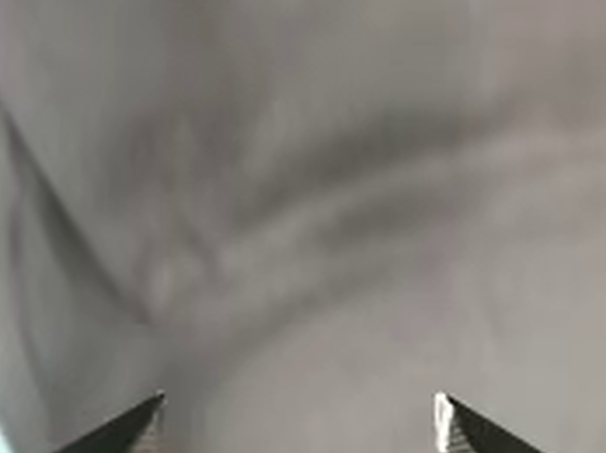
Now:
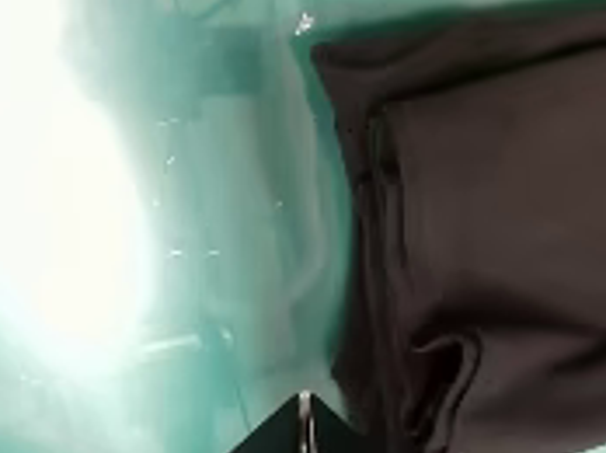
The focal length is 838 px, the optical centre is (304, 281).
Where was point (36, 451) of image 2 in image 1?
out of view
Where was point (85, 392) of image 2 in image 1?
out of view
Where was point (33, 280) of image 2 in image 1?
out of view
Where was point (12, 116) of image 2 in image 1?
out of view
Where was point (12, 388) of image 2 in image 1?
out of view
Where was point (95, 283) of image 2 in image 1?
out of view
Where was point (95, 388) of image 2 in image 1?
out of view
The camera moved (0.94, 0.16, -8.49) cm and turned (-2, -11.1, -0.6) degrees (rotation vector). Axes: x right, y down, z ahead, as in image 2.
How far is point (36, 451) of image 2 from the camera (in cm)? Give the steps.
Same point in image 1: out of view, so can't triangulate
Depth ≈ 33.5 cm
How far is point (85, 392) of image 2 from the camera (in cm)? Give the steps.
Same point in image 1: out of view, so can't triangulate
Depth ≈ 32.7 cm
